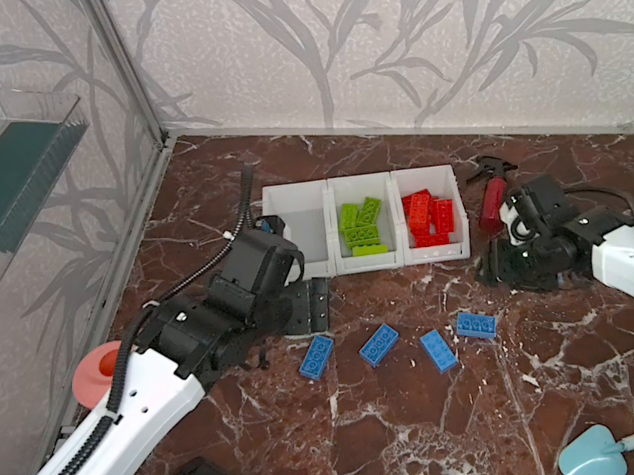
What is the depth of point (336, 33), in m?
1.08
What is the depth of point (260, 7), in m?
1.03
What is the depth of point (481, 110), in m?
1.23
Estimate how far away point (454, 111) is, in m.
1.23
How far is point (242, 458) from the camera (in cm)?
80.9
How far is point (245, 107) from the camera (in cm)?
121.9
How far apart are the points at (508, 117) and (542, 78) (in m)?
0.12
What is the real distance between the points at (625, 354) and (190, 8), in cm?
98.4
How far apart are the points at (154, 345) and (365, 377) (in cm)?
46.4
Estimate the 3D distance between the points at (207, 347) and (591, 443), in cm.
60.7
